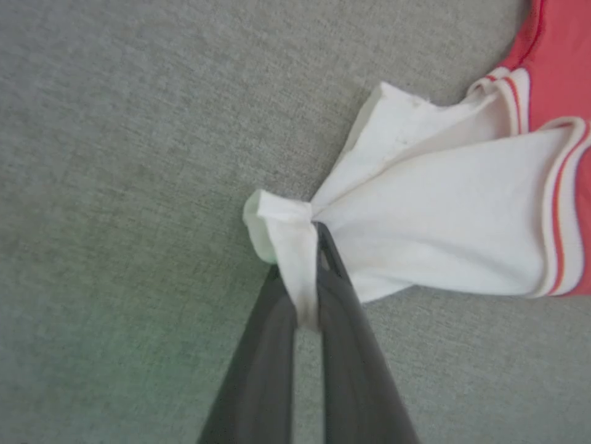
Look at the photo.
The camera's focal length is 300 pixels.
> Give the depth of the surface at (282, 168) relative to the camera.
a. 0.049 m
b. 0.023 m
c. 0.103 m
c
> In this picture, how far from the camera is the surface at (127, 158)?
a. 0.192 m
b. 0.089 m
b
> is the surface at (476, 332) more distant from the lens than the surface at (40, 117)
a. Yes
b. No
a
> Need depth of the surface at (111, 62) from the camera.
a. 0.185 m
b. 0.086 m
b
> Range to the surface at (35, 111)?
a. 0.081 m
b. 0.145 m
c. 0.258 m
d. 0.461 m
a
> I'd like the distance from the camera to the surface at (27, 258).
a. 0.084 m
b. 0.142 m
a
